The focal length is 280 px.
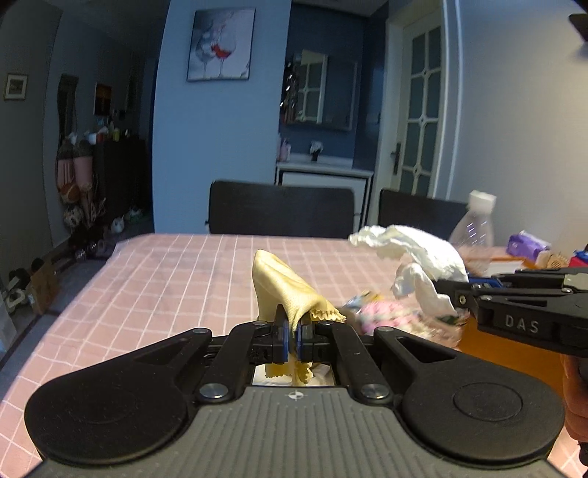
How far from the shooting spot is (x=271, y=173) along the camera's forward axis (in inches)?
76.28

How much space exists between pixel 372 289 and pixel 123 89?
3.97 metres

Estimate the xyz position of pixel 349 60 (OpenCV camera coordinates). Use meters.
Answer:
(0.503, -1.733, 2.135)

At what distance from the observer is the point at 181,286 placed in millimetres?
456

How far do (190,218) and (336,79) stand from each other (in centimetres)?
180.7

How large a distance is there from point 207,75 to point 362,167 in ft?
4.93

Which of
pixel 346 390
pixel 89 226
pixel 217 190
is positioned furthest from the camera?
pixel 89 226

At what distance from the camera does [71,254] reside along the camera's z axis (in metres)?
1.95

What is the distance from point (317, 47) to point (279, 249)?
2312 mm

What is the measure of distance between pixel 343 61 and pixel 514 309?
2701 millimetres

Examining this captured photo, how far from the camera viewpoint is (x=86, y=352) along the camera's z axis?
0.871 feet

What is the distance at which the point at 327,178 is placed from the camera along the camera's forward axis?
2094mm

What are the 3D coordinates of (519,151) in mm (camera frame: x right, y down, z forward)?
(872, -362, 759)

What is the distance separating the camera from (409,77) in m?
1.65

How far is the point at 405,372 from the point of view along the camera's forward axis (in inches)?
2.63

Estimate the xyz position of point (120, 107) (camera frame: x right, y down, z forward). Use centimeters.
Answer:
(-233.6, -182.9, 278.4)

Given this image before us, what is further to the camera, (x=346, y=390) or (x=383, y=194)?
(x=383, y=194)

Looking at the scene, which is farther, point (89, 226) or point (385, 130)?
point (89, 226)

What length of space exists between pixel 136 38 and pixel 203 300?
12.397 feet

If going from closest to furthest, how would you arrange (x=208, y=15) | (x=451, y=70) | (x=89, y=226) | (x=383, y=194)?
(x=383, y=194), (x=451, y=70), (x=208, y=15), (x=89, y=226)

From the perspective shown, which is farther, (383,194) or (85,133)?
(85,133)

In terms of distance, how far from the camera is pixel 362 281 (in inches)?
20.90

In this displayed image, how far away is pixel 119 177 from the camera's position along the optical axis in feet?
8.53
